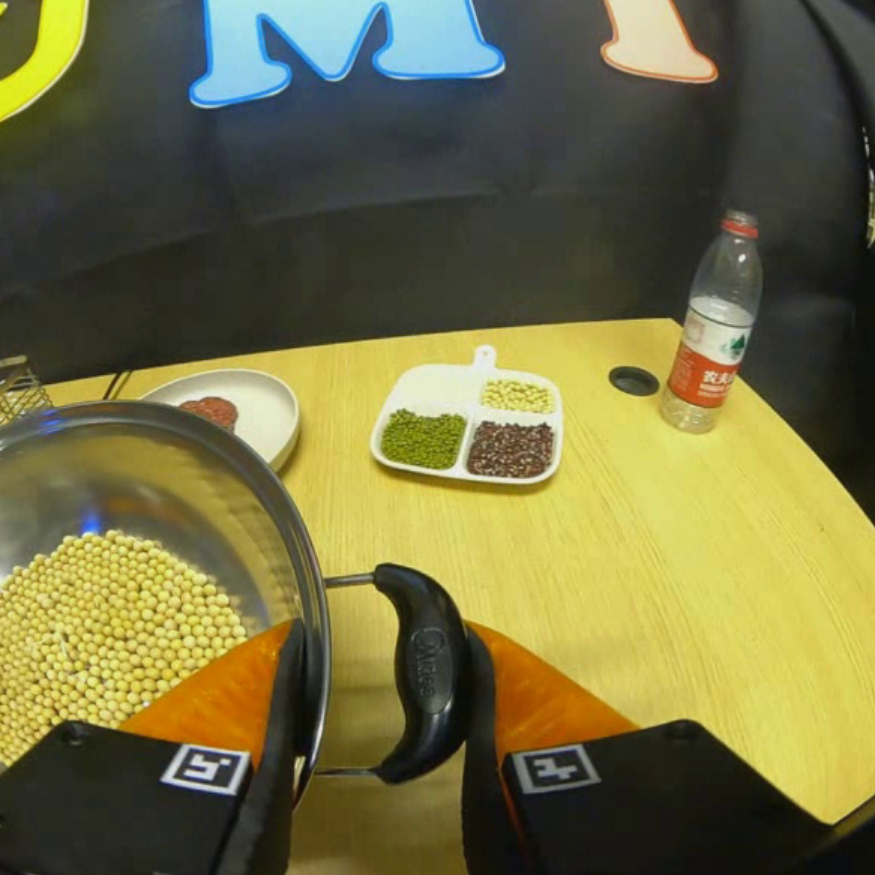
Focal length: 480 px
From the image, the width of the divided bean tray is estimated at 6.5 inches.
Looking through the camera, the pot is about 8.9 inches away.
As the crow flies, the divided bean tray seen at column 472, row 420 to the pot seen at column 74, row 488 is 12.5 inches.
